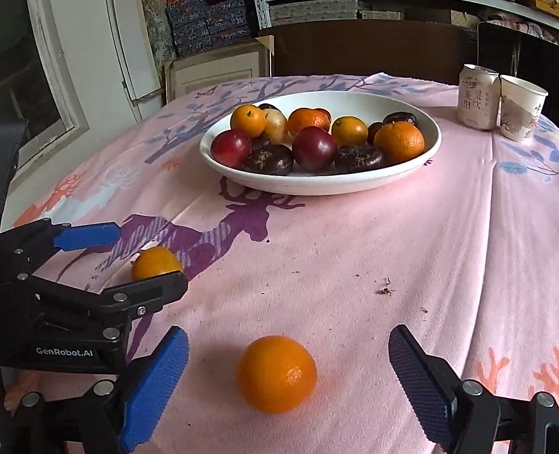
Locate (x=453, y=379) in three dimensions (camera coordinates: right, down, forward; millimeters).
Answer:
(53, 45, 66)

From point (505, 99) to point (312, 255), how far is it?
13.65 inches

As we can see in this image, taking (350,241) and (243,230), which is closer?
(350,241)

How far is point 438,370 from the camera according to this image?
0.072 meters

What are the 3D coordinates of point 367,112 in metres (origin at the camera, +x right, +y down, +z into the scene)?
(0.115, -0.155, 0.351)

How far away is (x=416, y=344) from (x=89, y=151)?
1.489 metres

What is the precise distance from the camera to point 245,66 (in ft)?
3.837

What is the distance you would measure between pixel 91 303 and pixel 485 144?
408 mm

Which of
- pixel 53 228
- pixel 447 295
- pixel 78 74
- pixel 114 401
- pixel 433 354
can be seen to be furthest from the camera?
pixel 78 74

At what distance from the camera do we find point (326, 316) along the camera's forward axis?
156 millimetres

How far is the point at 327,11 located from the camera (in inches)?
38.07

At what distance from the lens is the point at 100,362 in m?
0.090

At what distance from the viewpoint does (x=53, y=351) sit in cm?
8.2

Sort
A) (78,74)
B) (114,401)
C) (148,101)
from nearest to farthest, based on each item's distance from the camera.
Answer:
(114,401)
(78,74)
(148,101)

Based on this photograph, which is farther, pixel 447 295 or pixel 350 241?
pixel 350 241

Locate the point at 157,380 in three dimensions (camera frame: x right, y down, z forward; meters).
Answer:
(-0.041, 0.049, 0.079)

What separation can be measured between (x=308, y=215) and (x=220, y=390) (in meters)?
0.145

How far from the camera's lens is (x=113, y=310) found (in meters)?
0.109

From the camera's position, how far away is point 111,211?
29.7cm

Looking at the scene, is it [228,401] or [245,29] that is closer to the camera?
[228,401]

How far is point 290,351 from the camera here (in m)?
0.115

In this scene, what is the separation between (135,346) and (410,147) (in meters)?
0.256

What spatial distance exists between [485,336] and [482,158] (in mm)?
224
